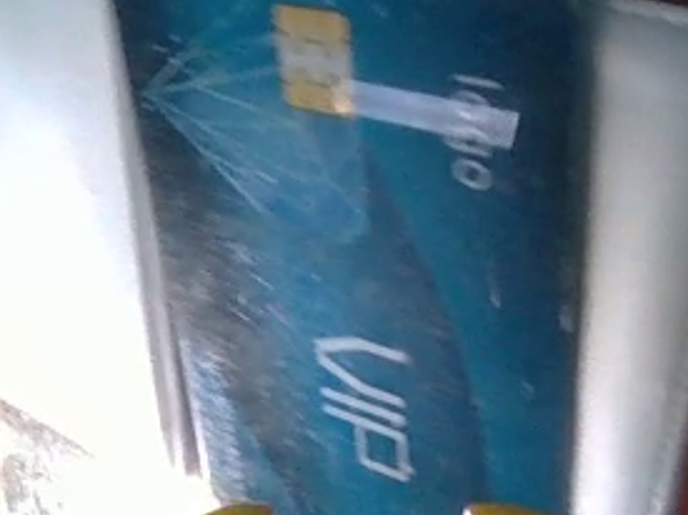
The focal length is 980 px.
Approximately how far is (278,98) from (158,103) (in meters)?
0.02

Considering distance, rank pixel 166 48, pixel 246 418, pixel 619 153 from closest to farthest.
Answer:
pixel 619 153 < pixel 166 48 < pixel 246 418

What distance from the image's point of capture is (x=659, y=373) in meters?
0.09

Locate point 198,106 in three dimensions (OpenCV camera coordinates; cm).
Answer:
(-1.6, -1.7, 11.0)

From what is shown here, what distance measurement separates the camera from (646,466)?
98 mm

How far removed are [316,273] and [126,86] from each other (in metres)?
0.03

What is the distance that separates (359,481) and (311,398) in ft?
0.04

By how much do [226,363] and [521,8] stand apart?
0.224 feet

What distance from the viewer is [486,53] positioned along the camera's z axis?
0.09 m

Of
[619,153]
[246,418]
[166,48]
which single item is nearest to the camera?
[619,153]

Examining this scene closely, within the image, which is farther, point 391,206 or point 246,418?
point 246,418

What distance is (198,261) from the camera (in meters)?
0.12

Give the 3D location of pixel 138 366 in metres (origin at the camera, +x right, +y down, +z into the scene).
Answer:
(-0.030, 0.016, 0.146)

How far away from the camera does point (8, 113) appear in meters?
0.13

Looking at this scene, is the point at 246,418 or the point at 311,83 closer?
the point at 311,83

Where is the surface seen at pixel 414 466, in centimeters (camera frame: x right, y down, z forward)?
(0.8, 2.5, 11.9)

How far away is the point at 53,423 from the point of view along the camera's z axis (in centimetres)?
17.5

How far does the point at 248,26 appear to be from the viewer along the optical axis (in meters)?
0.10

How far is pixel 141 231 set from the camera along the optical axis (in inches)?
5.06

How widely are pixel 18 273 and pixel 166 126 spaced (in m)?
0.05

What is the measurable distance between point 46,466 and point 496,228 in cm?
14.8

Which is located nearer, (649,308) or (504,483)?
(649,308)

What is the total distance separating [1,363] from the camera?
174 mm
